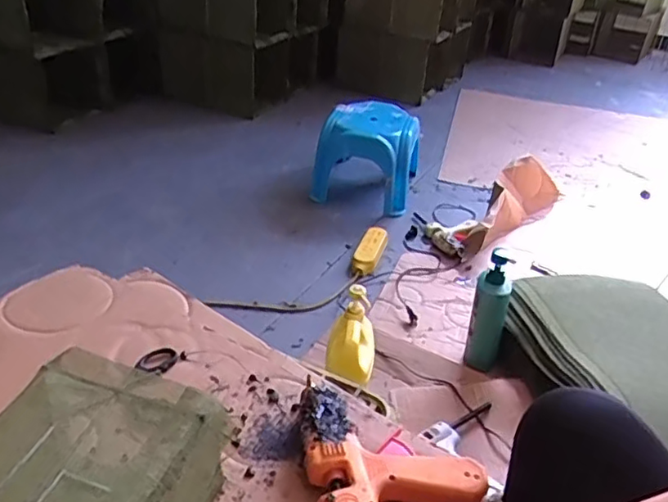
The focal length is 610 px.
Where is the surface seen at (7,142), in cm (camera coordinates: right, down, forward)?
(-99.7, -33.4, 192.9)

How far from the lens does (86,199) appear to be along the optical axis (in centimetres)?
161.0

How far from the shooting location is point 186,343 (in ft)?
2.34

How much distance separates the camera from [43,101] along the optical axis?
6.529 ft

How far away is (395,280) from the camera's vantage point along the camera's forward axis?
56.02 inches

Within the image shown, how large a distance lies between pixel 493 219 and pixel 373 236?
1.019ft

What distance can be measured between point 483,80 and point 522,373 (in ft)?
5.99

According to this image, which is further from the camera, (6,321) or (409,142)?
(409,142)

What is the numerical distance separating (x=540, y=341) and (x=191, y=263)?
2.642ft

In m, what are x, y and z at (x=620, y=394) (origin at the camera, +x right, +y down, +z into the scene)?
(0.460, 0.229, 0.949)

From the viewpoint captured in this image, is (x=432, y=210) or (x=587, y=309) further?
(x=432, y=210)

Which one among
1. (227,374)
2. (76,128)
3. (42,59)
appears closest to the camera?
(227,374)

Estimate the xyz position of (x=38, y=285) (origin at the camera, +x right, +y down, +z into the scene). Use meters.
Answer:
(-0.363, 0.042, 0.773)

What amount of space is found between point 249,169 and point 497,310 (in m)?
0.99

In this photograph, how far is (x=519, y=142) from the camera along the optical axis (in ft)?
7.02

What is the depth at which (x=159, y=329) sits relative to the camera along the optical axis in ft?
2.40

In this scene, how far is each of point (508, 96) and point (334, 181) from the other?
109.7 cm

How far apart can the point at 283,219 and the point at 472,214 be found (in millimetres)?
540

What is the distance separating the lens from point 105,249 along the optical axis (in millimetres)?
1453

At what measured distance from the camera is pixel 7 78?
1.97 metres

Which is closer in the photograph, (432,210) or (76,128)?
(432,210)

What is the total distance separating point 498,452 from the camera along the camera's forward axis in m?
1.01

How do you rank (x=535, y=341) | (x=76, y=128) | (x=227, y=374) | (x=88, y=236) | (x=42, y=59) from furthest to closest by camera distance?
(x=76, y=128)
(x=42, y=59)
(x=88, y=236)
(x=535, y=341)
(x=227, y=374)
